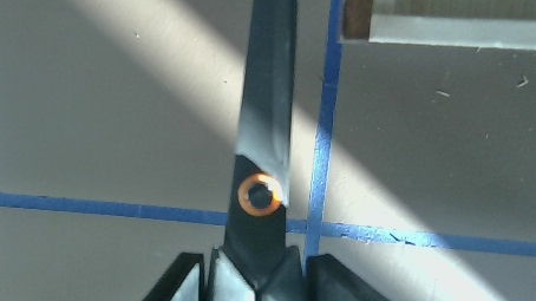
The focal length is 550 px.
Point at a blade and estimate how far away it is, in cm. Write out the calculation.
Position in the image: (256, 246)
Edges: (245, 69), (292, 73)
Size in the image = sqrt((292 - 245)^2 + (73 - 69)^2) = 47 px
Physical size ≈ 1.2 cm
Distance from the camera = focal length * physical size / size in the image = 550 * 1.2 / 47 = 14.0 cm
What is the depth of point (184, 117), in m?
0.37
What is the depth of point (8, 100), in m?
0.37
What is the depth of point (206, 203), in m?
0.38
